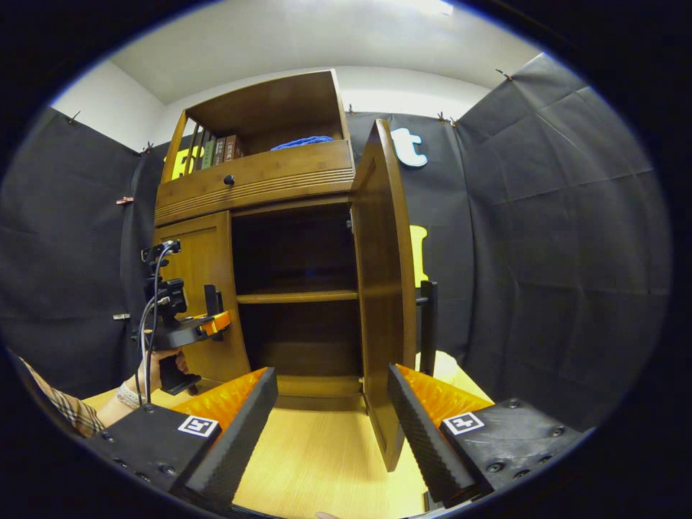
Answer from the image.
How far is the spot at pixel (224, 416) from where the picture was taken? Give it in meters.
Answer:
Approx. 0.070 m
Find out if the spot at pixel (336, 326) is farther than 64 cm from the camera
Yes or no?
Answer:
Yes
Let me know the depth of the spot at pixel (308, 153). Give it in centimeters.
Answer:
Approx. 47.0 cm
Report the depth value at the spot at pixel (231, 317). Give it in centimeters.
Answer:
Approx. 46.9 cm
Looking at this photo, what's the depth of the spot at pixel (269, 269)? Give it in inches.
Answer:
Approx. 31.7 in
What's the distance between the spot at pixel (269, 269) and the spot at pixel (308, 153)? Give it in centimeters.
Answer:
Approx. 50.2 cm
